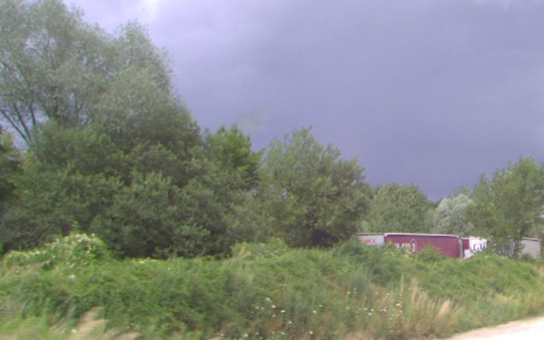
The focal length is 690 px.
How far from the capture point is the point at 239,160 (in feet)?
151

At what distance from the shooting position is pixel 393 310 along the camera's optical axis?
83.5ft

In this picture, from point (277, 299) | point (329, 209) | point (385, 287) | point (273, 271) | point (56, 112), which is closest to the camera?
point (277, 299)

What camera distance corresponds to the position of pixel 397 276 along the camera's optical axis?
3098 cm

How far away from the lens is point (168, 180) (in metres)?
32.7

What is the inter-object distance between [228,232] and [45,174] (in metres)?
8.07

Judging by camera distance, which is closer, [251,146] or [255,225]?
[255,225]

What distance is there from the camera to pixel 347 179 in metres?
41.3

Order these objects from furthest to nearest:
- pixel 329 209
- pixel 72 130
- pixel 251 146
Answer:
1. pixel 251 146
2. pixel 329 209
3. pixel 72 130

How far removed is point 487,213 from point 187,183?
966 inches

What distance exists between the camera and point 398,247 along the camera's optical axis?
41089mm

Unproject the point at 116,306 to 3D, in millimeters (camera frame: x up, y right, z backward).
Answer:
(-3323, -3788, -18133)

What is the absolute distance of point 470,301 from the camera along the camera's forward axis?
32.6m

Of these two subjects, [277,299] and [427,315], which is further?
[427,315]

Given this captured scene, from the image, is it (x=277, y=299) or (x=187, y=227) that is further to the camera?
(x=187, y=227)

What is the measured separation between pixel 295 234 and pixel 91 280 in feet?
68.8

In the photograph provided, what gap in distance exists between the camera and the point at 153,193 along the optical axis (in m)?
30.5

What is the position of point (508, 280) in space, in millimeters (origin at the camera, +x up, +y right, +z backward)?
(-5698, 12845, -35713)

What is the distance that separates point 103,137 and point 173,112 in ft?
19.9

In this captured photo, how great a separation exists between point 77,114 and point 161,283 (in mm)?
20040

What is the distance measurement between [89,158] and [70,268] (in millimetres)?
13902

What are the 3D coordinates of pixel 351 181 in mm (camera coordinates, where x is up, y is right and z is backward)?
(-646, 4737, -41099)

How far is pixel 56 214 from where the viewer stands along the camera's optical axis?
1174 inches
